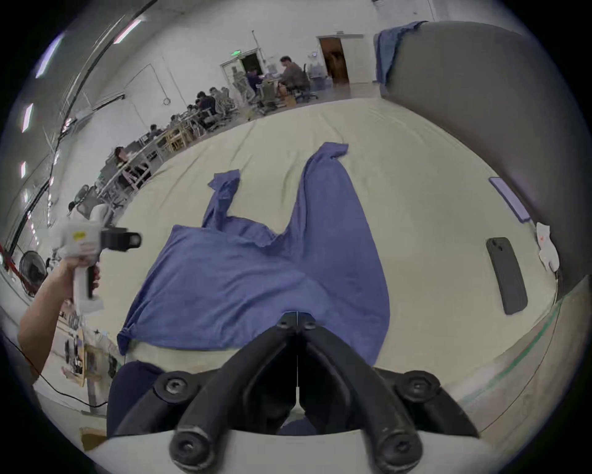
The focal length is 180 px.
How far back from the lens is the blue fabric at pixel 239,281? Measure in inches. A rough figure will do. 12 in.
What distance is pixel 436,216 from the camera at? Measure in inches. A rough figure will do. 11 in.
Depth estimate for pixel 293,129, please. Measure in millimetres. 719 mm.
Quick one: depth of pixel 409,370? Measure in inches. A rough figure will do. 6 in.
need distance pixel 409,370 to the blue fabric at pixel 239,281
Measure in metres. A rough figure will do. 0.31 m.
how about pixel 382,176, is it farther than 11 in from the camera Yep.
